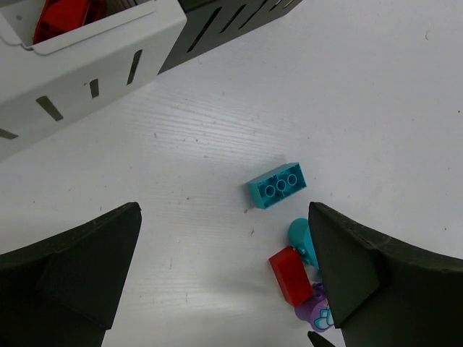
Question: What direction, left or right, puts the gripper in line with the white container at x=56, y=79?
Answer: Left, I think.

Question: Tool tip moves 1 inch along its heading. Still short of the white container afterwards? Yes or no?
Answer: Yes.

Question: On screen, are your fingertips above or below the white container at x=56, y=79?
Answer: In the picture, the fingertips are below the white container at x=56, y=79.

